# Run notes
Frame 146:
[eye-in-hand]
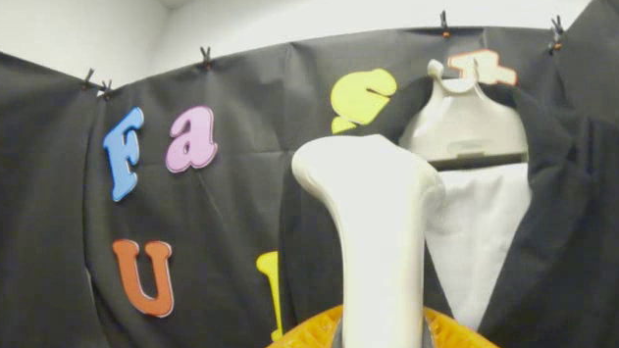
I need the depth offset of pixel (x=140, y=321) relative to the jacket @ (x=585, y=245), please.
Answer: 67 cm behind.
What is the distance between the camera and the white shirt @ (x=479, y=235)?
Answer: The camera is 26 cm from the white shirt @ (x=479, y=235).
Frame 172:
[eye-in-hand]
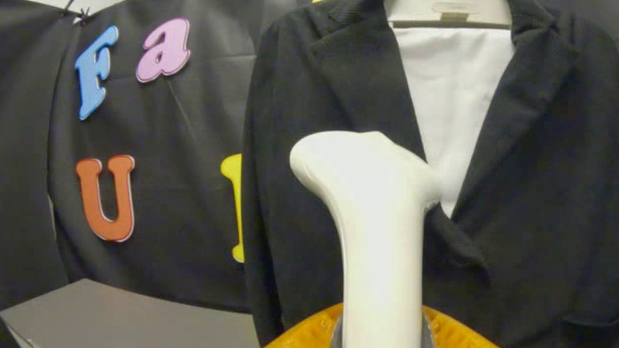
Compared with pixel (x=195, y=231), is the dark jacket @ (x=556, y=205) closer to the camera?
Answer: Yes.
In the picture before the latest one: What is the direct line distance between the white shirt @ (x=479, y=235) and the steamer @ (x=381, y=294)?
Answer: 20 cm or so.
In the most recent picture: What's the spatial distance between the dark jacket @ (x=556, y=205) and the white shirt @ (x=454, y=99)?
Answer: 14 cm
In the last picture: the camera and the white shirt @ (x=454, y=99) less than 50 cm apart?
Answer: Yes.
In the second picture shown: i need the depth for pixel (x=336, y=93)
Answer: Approximately 26 cm.
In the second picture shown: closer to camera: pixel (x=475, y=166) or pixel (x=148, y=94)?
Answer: Pixel (x=475, y=166), by the look of it.
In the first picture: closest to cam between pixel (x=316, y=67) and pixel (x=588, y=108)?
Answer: Looks like pixel (x=588, y=108).
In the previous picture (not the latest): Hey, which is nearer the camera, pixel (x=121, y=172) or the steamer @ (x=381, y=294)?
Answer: The nearer one is the steamer @ (x=381, y=294).
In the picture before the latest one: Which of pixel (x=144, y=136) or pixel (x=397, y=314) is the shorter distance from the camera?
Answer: That would be pixel (x=397, y=314).
